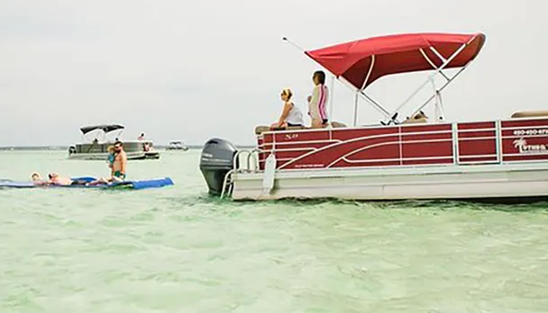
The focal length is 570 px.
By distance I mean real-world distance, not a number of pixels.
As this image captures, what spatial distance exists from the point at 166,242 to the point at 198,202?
5422 millimetres

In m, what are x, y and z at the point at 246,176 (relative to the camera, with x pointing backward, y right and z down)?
(-13.02, -0.62, 0.46)

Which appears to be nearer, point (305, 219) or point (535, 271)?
point (535, 271)

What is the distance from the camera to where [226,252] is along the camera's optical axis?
7408mm

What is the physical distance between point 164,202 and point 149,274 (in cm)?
794

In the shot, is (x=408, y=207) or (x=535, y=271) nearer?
(x=535, y=271)

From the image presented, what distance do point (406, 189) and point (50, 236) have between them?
676 centimetres

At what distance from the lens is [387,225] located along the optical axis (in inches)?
368

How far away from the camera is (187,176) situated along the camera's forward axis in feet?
96.1

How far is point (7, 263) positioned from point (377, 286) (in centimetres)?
438

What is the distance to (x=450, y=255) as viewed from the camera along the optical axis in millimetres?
6881

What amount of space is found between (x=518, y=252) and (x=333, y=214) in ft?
13.4

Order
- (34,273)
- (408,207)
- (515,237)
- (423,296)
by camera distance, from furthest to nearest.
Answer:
(408,207) → (515,237) → (34,273) → (423,296)

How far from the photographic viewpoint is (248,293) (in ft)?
17.6

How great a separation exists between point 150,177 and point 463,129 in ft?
63.6

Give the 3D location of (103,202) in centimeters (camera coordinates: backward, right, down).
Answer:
(-1388, -412, 112)

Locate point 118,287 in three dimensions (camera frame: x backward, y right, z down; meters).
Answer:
(-5.62, -1.51, 1.27)

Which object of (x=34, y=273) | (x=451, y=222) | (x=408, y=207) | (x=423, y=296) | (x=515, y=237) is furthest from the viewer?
(x=408, y=207)

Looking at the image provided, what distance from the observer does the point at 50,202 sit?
555 inches

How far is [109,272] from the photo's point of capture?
6271 mm

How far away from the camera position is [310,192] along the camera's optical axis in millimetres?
12444

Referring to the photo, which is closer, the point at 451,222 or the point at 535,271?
the point at 535,271

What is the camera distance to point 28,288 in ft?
18.5
